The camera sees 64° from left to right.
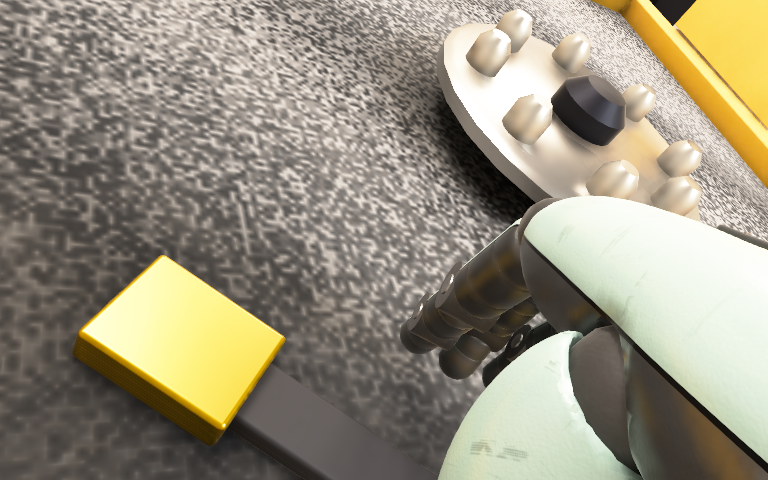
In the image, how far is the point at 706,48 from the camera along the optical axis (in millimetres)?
1610

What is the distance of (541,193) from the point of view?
315 millimetres

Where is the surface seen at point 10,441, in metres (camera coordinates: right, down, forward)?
(-0.096, 0.052, 0.160)

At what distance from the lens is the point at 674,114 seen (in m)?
0.62

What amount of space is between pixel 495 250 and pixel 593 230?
47 millimetres

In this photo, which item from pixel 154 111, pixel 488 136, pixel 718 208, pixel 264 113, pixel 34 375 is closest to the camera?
pixel 34 375

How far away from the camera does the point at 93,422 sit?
6.79 inches

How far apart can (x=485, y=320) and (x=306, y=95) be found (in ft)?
0.63

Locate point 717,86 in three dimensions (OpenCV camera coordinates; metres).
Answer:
(0.361, -0.166, 0.671)

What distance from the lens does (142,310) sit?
186 mm

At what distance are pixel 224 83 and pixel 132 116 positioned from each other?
0.06 m

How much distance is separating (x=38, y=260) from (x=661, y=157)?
0.36 m

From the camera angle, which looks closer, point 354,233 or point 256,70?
point 354,233

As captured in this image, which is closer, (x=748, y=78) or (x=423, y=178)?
(x=423, y=178)

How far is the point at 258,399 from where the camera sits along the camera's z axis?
0.19 metres

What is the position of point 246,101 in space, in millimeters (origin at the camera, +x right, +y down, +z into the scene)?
(-66, -66, 298)

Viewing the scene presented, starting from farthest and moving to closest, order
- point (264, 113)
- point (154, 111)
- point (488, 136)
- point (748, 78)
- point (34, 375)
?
1. point (748, 78)
2. point (488, 136)
3. point (264, 113)
4. point (154, 111)
5. point (34, 375)

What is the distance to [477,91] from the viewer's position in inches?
13.42

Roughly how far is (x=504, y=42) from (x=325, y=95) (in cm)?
10.6

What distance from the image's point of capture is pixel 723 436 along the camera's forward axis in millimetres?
62

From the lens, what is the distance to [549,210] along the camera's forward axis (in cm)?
12.7

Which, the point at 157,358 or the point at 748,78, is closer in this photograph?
the point at 157,358

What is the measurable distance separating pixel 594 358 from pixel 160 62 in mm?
258
